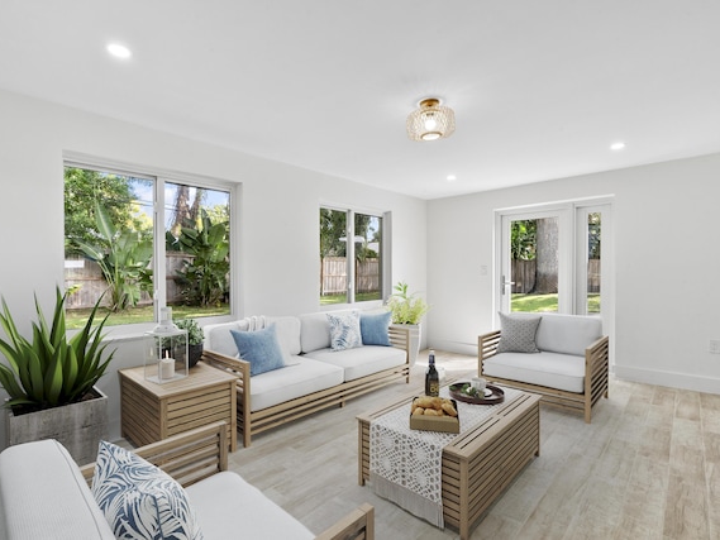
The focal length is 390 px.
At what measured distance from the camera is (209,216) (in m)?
3.76

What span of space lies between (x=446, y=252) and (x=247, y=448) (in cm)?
432

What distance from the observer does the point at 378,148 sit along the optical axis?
380 cm

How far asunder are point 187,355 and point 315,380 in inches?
41.3

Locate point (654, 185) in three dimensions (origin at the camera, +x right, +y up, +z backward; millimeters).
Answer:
(3267, 943, -4463)

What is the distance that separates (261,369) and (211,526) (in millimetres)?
1928

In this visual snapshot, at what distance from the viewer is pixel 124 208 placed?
10.5 ft

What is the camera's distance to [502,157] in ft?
13.5

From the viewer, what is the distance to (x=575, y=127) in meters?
3.28

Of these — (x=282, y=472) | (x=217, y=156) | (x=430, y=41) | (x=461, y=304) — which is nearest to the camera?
(x=430, y=41)

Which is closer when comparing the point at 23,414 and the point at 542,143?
the point at 23,414

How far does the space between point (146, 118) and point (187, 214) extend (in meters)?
0.92

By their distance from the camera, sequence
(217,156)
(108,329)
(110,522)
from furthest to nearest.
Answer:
(217,156)
(108,329)
(110,522)

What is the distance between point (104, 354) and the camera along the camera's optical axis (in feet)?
9.71

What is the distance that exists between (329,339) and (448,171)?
7.85ft

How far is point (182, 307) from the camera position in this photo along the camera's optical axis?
3.56 m

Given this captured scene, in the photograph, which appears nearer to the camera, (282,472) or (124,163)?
(282,472)

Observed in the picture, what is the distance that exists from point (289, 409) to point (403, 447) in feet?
4.29

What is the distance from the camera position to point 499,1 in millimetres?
1743

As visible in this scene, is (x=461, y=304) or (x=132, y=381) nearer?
(x=132, y=381)

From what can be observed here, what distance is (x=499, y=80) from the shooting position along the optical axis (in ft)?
8.07

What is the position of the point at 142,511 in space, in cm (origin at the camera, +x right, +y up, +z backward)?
(-54, -60, -95)

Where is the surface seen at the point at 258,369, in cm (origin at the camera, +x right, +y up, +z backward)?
(-85, -83, -323)
